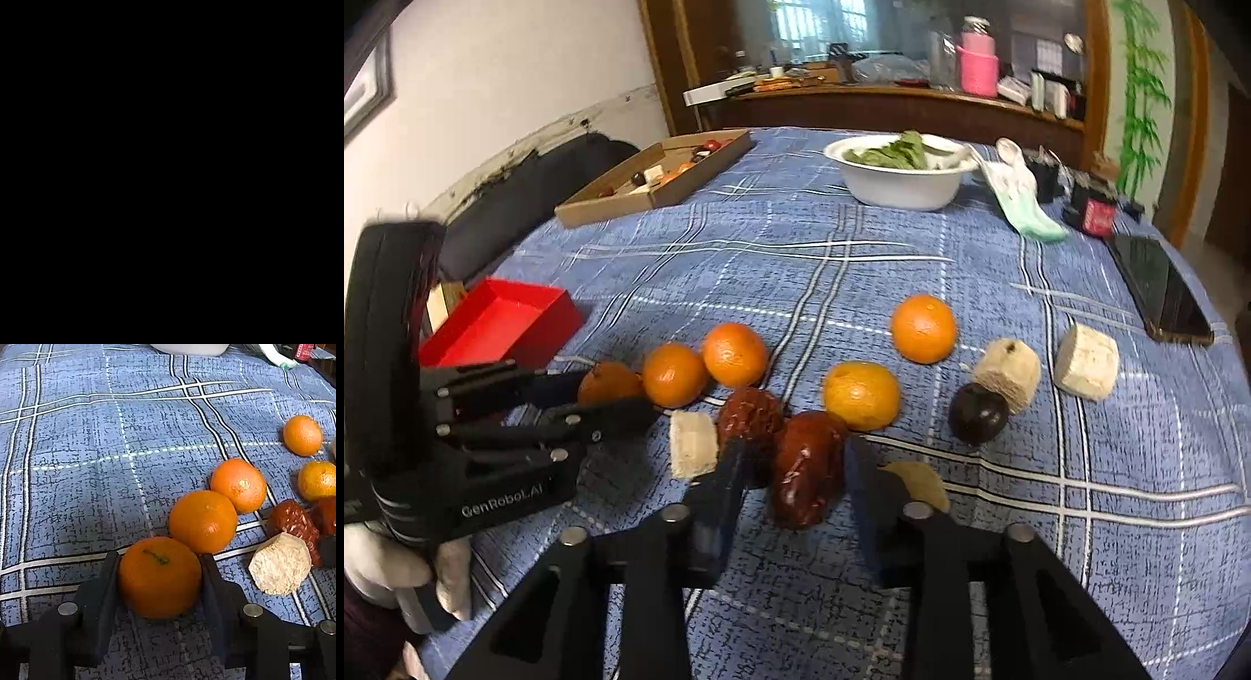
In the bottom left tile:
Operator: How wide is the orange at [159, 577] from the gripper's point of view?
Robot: Around 3 centimeters.
